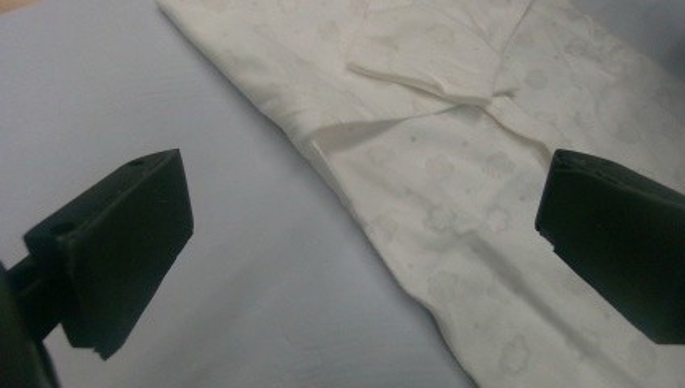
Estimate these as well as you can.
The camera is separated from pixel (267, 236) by 162 millimetres.
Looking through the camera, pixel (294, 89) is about 170 millimetres away.
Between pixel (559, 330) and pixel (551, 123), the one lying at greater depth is pixel (551, 123).
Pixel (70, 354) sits 129 millimetres from the camera.
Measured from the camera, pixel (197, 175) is 167 millimetres away.
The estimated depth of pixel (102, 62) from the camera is 184 millimetres.
